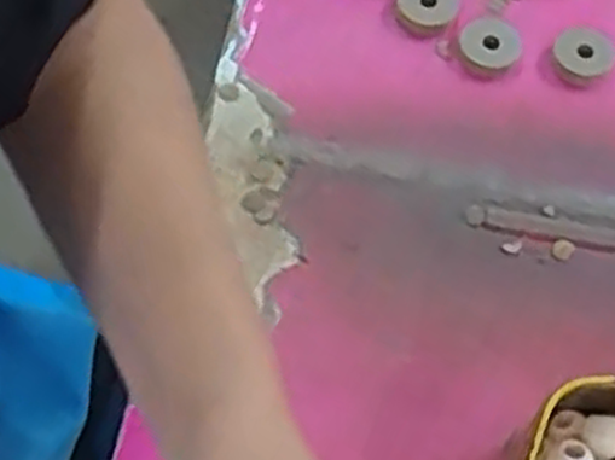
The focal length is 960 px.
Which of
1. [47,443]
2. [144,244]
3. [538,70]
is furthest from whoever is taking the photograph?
[538,70]

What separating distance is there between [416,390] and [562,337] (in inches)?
3.06

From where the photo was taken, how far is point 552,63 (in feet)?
1.77

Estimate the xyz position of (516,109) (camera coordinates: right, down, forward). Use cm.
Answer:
(11.7, -6.8, 53.1)

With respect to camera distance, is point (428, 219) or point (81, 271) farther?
point (428, 219)

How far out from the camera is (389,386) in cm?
45.4

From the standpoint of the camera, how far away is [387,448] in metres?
0.44

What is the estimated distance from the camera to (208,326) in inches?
12.95

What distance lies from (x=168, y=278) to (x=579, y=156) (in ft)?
0.88

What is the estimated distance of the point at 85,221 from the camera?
369mm

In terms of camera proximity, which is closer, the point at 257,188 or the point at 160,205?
the point at 160,205

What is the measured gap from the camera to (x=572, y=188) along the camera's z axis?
0.50 m

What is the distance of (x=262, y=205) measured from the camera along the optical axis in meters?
0.49

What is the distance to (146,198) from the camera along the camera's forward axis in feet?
1.15

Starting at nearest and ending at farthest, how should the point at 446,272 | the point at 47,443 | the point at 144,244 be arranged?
the point at 144,244 < the point at 47,443 < the point at 446,272

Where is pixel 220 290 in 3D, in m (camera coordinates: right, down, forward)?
(-0.030, 0.021, 0.337)

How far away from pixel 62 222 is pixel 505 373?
0.708 feet

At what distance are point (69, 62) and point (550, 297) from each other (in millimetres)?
255

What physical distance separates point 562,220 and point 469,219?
4.8 cm

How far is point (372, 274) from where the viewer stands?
48.1 centimetres

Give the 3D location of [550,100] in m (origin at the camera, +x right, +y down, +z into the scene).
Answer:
(0.137, -0.073, 0.533)

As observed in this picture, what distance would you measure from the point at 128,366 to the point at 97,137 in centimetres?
8.6

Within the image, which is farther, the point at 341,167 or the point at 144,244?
the point at 341,167
